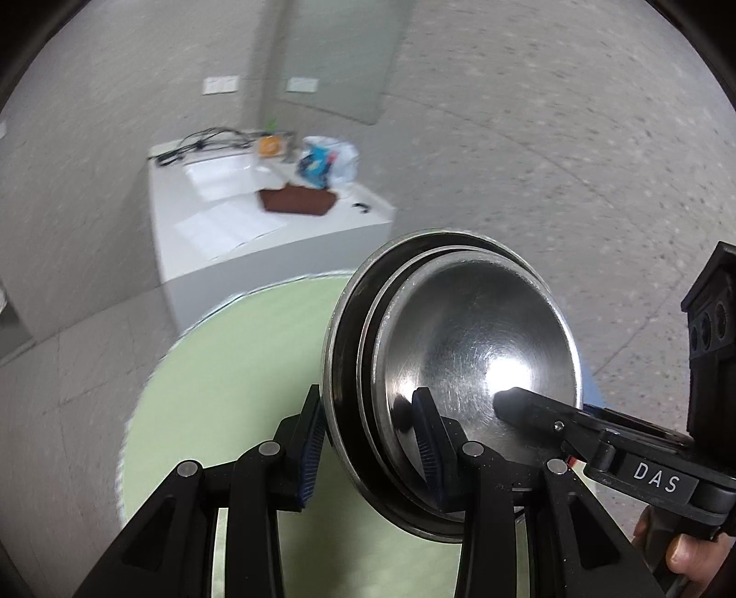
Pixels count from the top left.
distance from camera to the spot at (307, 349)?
32.7cm
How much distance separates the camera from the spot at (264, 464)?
6.9cm
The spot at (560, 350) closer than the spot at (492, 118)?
yep
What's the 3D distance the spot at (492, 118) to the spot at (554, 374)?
53.3cm
